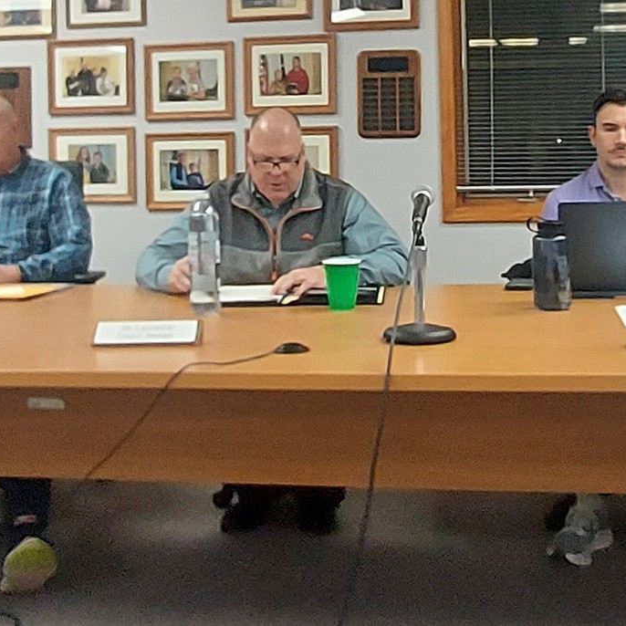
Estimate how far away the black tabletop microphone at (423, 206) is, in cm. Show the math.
Edge pixels: (421, 186), (422, 231)
Actual size parallel to the image plane ≈ 7.5 cm
Size in the image = √((422 − 421)² + (231 − 186)²) = 45 px
Focal length ≈ 1030 px
Distance = focal length × actual size ÷ size in the image = 1030 × 7.5 ÷ 45 = 171.7 cm
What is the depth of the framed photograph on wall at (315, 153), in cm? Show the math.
Edge pixels: (245, 151), (339, 151)
Actual size parallel to the image plane ≈ 34.4 cm
Size in the image = 339 − 245 = 94 px
Distance = focal length × actual size ÷ size in the image = 1030 × 34.4 ÷ 94 = 376.9 cm
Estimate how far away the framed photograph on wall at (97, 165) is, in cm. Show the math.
Edge pixels: (49, 157), (135, 157)
Actual size parallel to the image plane ≈ 33.0 cm
Size in the image = 135 − 49 = 86 px
Distance = focal length × actual size ÷ size in the image = 1030 × 33.0 ÷ 86 = 395.2 cm
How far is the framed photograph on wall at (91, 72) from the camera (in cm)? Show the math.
Edge pixels: (48, 77), (134, 77)
Actual size parallel to the image plane ≈ 32.5 cm
Size in the image = 134 − 48 = 86 px
Distance = focal length × actual size ÷ size in the image = 1030 × 32.5 ÷ 86 = 389.2 cm
